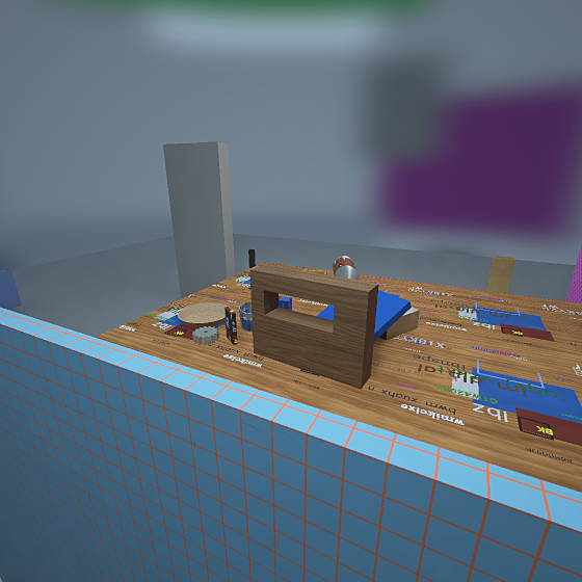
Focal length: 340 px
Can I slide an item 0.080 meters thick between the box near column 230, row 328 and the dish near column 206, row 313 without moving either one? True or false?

false

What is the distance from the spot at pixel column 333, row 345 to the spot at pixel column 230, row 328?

0.226 meters

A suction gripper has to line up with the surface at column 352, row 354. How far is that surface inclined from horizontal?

90°

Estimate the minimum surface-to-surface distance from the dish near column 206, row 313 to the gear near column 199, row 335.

0.013 meters

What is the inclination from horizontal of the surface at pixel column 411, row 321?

90°

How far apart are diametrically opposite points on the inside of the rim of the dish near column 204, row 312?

0.112 meters

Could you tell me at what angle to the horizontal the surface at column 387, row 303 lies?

25°

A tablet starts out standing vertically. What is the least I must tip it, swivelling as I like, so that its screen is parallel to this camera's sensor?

19°

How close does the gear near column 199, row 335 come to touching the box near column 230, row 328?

0.014 meters

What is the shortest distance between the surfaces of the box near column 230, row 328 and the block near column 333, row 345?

0.047 meters

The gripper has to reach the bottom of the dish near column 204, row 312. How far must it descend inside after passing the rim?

0.015 meters

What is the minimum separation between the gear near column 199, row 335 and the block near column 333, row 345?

0.090 meters

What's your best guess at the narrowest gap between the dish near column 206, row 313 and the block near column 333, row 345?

0.127 meters

